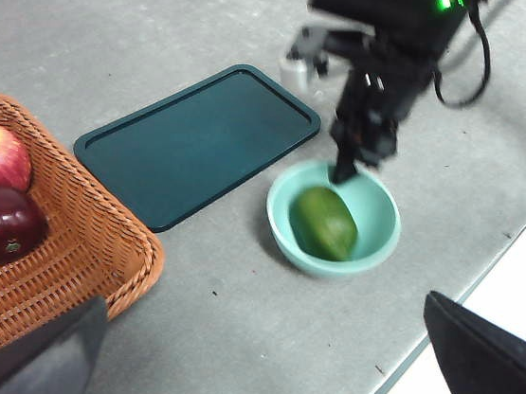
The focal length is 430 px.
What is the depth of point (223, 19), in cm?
68.0
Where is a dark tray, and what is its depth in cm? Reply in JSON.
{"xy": [175, 154], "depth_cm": 49.4}
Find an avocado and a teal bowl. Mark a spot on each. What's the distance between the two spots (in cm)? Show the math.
Avocado: pixel (324, 229), depth ≈ 40.1 cm
Teal bowl: pixel (369, 201), depth ≈ 42.6 cm
Gap in the image plane ≈ 5.4 cm
Depth gap = 42.6 − 40.1 = 2.5 cm
Distance = √(gap in the image plane² + depth gap²) = √(5.4² + 2.5²) = 6.0 cm
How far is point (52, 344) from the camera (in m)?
0.095
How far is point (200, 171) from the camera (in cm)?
48.1
